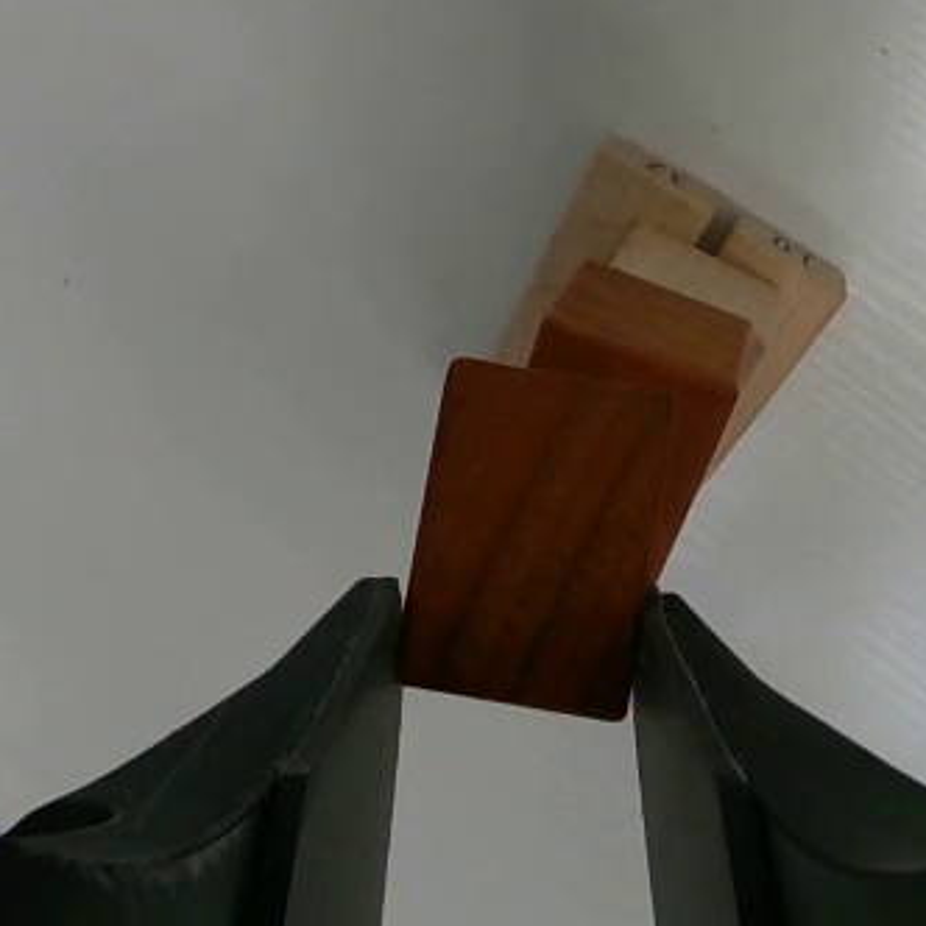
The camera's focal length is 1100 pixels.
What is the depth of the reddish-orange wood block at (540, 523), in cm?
13.9
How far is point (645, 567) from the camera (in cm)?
13.7
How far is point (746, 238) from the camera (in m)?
0.203
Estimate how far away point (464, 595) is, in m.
0.137
